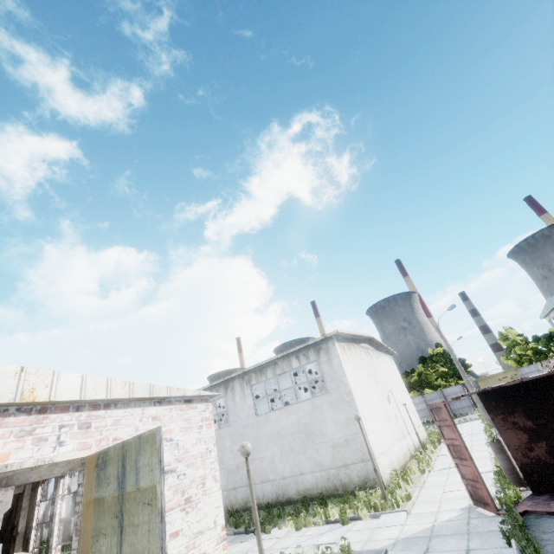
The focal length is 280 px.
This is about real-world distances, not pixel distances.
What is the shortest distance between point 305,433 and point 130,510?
1408 centimetres

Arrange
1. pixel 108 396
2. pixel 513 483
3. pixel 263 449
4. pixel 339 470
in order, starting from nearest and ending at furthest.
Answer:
1. pixel 108 396
2. pixel 513 483
3. pixel 339 470
4. pixel 263 449

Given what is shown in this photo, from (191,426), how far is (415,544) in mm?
7047

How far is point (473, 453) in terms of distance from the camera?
1602 centimetres

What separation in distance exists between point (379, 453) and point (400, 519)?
5731 mm

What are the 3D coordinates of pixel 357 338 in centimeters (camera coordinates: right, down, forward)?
(628, 479, 2173)

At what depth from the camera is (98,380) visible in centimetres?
620

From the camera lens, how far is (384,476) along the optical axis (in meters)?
14.1

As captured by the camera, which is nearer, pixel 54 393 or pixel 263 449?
pixel 54 393

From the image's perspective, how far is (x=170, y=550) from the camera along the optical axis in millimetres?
6047

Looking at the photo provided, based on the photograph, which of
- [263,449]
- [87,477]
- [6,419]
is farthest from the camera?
[263,449]

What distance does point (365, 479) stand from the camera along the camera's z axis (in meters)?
14.1

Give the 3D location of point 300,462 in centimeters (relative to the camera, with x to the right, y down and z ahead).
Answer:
(139, 1084, 1617)

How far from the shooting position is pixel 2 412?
4926 millimetres

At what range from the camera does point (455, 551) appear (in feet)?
22.4

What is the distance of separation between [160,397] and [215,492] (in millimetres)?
3017

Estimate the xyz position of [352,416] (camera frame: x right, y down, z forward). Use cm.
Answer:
(420, 776, 1538)

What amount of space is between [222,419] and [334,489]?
27.2 metres

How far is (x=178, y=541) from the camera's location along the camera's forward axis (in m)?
6.26

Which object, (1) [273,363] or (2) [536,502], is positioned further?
(1) [273,363]

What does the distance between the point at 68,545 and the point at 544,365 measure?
40.8 m

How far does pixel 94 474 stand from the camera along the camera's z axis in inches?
205

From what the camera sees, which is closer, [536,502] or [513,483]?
[536,502]
